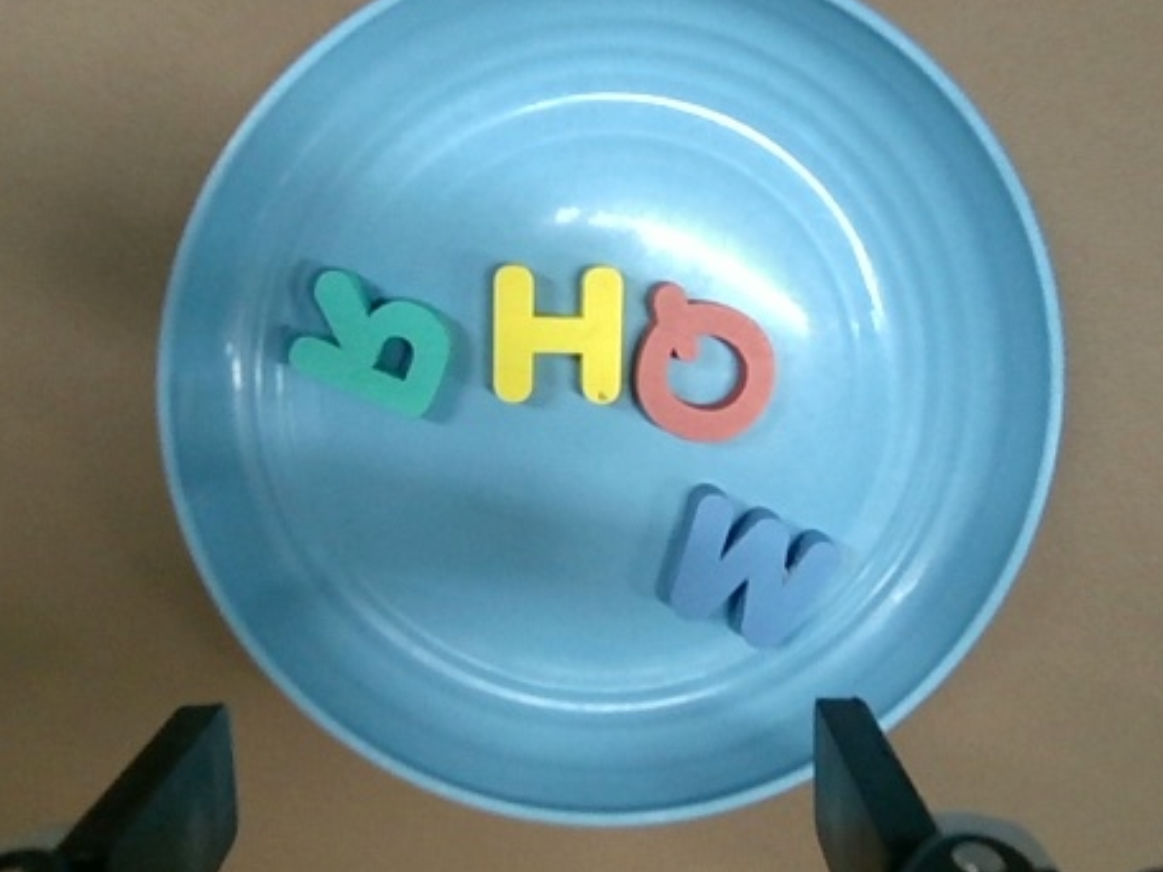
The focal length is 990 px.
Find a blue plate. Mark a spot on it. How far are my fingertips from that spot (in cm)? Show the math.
Where the fingertips would meet: at (525, 714), depth ≈ 16.4 cm
Blue plate: at (433, 121), depth ≈ 22.3 cm
Forward = object depth - fingertip depth = 22.3 - 16.4 = 5.9 cm
Right of the fingertips ≈ -2.5 cm
Down from the fingertips ≈ -11.2 cm
Straight-line distance = √(forward² + right² + down²) = √(5.9² + (-2.5)² + (-11.2)²) = 12.9 cm
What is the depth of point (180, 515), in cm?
21.2
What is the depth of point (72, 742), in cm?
24.5
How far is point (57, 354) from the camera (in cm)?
23.2
